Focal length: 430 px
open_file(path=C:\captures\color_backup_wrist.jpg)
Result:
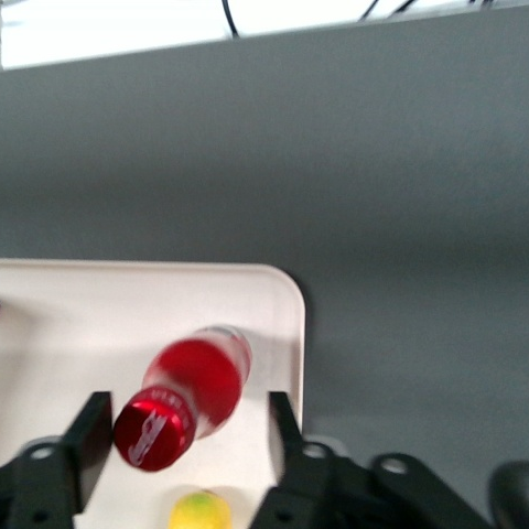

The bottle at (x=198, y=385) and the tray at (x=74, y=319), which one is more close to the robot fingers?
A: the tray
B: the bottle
B: the bottle
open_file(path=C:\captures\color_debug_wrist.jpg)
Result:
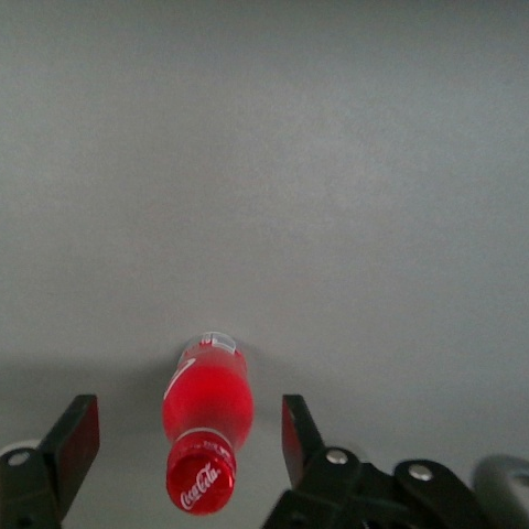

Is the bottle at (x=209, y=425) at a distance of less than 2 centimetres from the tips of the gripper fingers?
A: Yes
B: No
B: No
